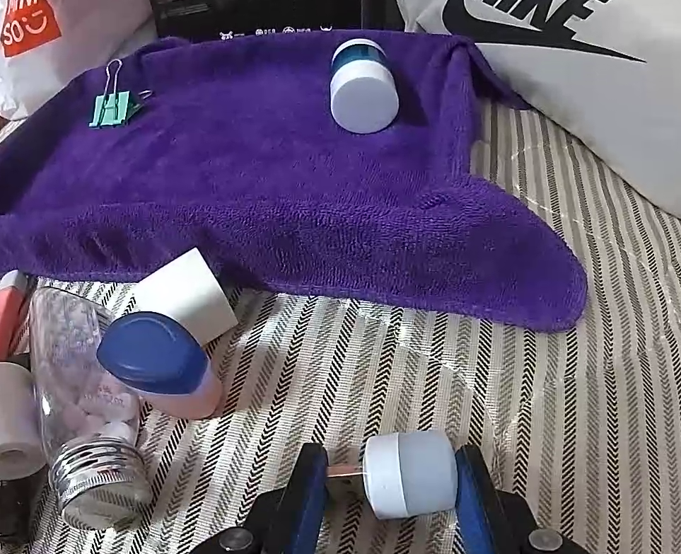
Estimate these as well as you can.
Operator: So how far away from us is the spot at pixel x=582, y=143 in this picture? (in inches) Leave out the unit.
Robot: 9.0
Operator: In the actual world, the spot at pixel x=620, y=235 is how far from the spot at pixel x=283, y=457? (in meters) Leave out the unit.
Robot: 0.177
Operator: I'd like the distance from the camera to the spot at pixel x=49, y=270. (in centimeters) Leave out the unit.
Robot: 18.3
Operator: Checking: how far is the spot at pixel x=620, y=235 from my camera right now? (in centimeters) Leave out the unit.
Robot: 17.6
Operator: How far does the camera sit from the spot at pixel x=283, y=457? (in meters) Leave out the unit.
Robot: 0.123
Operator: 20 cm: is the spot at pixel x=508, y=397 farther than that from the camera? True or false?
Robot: false
